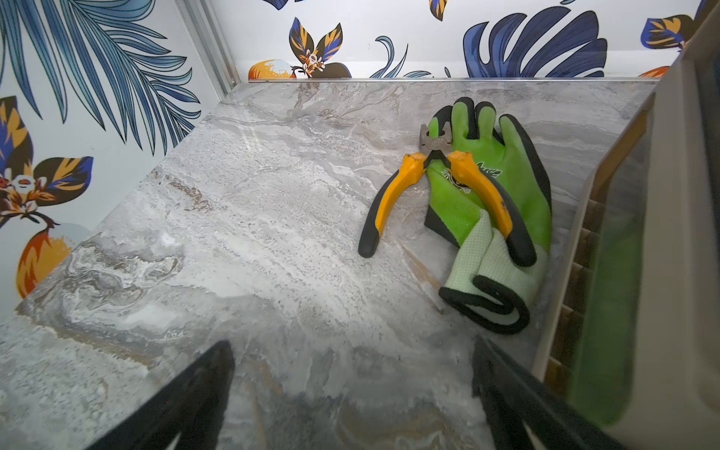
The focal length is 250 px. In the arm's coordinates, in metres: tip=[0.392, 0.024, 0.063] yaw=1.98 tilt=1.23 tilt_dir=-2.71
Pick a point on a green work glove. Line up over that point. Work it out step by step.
Green work glove: pixel (528, 189)
Where the gripper would land: (360, 388)
Offset right in the image: about 0.135 m
Offset up in the image: about 0.119 m
Image right, in the arm's axes = (cos(yaw), sin(yaw)) = (cos(1.98), sin(1.98)) = (-0.398, 0.917)
Image up, in the arm's axes = (-sin(yaw), cos(yaw)) = (-0.917, -0.398)
Move = offset right * image right + offset up * image up = 0.135 * (-0.398, 0.917) + 0.119 * (-0.917, -0.398) = (-0.163, 0.076) m
New position = tip + move = (0.392, 0.024) + (-0.163, 0.076) = (0.229, 0.100) m
Length of the move = sqrt((-0.163)^2 + 0.076^2) = 0.180 m
Already lined up (within 0.02 m)? 0.180 >= 0.02, so no
